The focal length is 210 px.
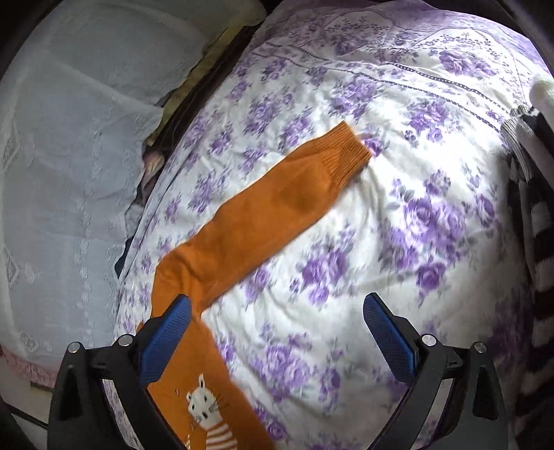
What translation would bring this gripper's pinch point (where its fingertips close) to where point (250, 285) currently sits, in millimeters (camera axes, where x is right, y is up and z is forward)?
(-29, -12, 79)

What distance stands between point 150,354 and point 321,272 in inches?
5.11

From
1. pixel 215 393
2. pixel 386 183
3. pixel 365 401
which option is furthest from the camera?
pixel 215 393

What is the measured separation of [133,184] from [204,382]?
1.717 ft

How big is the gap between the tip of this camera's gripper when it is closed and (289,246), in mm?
67

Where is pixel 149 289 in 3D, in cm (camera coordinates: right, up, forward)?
(-29.7, -12.2, 41.8)

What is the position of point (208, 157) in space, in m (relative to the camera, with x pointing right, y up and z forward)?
(-0.119, 0.135, 0.335)

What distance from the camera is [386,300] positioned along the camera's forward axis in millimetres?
123

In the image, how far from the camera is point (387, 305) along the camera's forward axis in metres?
0.121

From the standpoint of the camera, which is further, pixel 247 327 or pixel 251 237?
pixel 251 237

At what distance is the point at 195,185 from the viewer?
348 mm

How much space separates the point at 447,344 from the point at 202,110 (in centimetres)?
47.9

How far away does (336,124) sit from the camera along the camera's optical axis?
7.72 inches

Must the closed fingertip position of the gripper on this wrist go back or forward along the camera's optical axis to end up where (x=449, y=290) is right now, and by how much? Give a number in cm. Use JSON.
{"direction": "back", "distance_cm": 3.4}

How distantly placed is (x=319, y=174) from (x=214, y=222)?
154 millimetres

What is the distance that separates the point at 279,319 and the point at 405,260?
112 mm

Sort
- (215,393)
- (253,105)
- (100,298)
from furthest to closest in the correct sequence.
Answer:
1. (100,298)
2. (253,105)
3. (215,393)

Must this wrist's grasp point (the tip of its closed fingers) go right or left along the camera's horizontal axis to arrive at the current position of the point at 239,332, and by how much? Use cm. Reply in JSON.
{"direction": "left", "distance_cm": 4.1}

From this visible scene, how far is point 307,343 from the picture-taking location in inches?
5.93

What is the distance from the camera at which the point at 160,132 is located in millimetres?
456

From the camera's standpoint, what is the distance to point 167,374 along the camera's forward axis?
0.274 meters

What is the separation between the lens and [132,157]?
17.14 inches

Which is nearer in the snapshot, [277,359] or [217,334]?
[277,359]

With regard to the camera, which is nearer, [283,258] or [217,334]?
[283,258]

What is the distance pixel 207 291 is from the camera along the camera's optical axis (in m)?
0.252

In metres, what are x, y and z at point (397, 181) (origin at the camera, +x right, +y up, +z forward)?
(0.089, 0.041, 0.138)

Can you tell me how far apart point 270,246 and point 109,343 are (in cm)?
106.3
